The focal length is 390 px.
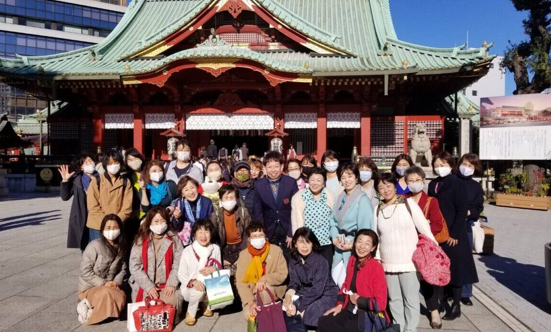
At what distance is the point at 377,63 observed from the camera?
43.8 ft

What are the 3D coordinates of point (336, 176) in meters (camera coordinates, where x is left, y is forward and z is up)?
(-0.84, 5.32, -0.14)

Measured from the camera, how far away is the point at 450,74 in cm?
1255

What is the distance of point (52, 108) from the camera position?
87.3ft

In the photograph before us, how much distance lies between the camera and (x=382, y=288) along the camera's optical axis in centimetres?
371

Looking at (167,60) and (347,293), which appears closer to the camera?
(347,293)

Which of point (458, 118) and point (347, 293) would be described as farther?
point (458, 118)

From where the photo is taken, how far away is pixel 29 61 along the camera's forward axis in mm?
14716

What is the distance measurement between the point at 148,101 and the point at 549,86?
53.6 ft

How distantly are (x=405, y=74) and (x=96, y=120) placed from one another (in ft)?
37.9

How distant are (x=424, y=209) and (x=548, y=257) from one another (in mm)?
1628

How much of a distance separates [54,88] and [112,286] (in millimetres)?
11959

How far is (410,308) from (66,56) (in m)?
16.3

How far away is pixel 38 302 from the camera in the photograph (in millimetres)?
4878

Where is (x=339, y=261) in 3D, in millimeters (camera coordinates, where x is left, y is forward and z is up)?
(-737, 4513, -1101)

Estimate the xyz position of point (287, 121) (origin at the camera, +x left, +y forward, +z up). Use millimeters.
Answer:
(-443, 14715, 1684)

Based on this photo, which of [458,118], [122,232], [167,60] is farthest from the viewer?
[458,118]

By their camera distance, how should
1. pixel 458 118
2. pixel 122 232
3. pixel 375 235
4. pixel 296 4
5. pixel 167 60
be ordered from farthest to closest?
1. pixel 296 4
2. pixel 458 118
3. pixel 167 60
4. pixel 122 232
5. pixel 375 235

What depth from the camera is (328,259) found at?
4728 millimetres

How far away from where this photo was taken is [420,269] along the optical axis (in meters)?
3.89

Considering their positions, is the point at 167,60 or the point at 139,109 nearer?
the point at 167,60

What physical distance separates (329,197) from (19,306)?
13.2ft

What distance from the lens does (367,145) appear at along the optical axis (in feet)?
45.8
